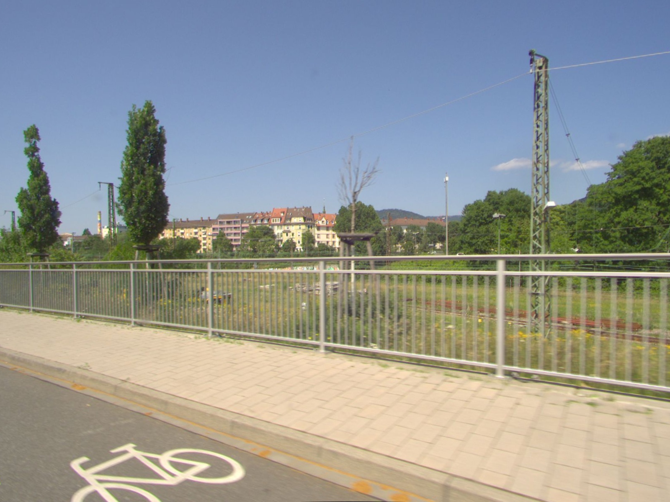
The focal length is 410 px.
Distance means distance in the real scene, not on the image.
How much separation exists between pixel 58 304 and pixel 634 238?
79.2 metres

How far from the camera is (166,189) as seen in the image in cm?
1236

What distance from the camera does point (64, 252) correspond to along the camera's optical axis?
27867 millimetres

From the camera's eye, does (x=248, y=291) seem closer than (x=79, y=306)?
Yes

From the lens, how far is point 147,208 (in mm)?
11477

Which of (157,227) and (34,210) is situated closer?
(157,227)

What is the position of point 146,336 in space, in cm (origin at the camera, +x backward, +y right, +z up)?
(-730, -329, -145)

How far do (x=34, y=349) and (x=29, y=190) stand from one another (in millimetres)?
11727

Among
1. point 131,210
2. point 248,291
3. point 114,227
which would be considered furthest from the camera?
point 114,227

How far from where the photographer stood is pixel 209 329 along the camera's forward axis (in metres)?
8.24

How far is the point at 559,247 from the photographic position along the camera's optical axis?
250 feet

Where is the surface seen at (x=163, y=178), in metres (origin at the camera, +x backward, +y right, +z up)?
(-12.29, -5.02, 2.05)

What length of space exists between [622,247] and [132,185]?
75.6m

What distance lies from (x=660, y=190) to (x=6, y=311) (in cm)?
8478

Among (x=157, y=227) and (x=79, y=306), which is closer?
(x=79, y=306)

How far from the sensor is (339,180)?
25.1ft

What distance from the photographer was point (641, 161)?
2653 inches

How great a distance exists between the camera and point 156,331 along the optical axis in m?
7.85

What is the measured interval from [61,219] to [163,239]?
6.08m

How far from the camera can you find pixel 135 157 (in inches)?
457

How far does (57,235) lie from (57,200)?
1332 millimetres

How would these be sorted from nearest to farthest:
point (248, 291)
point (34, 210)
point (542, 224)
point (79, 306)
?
point (248, 291), point (79, 306), point (34, 210), point (542, 224)

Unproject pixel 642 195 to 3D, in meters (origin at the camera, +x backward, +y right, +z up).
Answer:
(-67.14, 51.52, 9.00)
